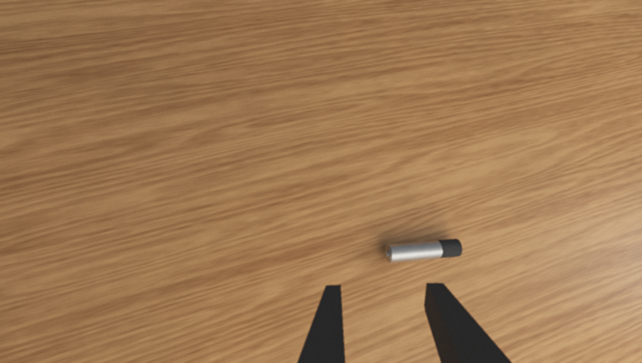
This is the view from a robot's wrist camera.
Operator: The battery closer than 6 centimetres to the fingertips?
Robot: no
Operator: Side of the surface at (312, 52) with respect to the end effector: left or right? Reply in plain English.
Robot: That's left.
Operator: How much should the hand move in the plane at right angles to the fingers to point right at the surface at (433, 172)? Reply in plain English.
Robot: Needs 4.7 centimetres to the right and 0.1 centimetres up to point at the surface at (433, 172).
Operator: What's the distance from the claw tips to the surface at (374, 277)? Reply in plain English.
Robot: My estimate: 7.6 centimetres.
